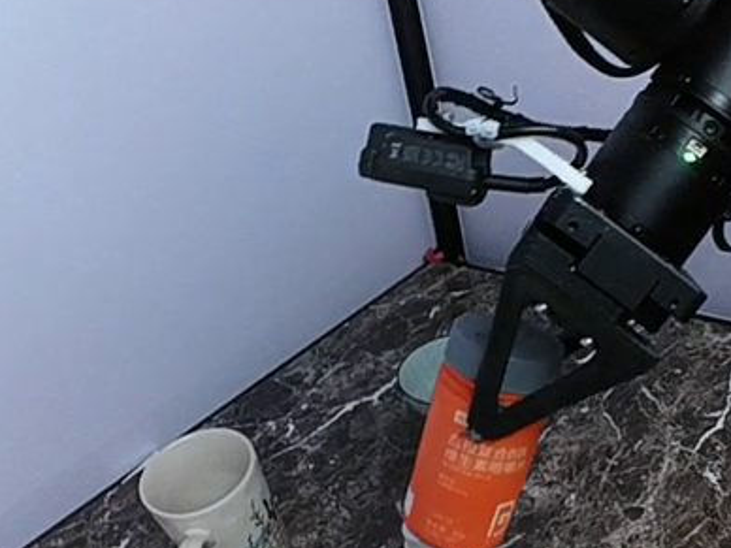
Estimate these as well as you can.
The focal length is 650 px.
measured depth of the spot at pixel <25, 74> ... 21.9 inches
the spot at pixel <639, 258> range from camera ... 8.1 inches
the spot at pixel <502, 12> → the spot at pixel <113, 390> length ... 25.9 inches
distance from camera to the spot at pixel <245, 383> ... 31.8 inches
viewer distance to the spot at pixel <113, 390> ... 26.8 inches
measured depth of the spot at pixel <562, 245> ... 8.6 inches
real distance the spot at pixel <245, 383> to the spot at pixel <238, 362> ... 1.3 inches
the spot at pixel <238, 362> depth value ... 31.2 inches
